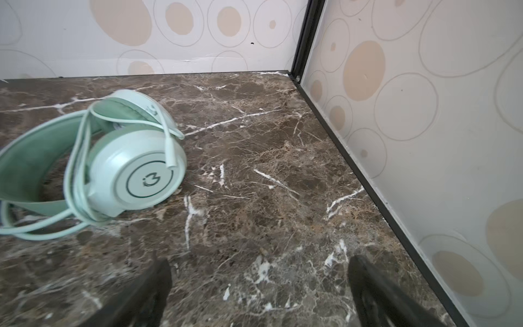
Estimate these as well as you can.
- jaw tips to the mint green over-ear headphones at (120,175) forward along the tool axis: 10.4 centimetres.
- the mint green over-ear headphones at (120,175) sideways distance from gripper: Left: 14.4 centimetres.
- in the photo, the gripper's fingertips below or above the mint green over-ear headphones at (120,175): Below.
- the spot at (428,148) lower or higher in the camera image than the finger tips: Higher.
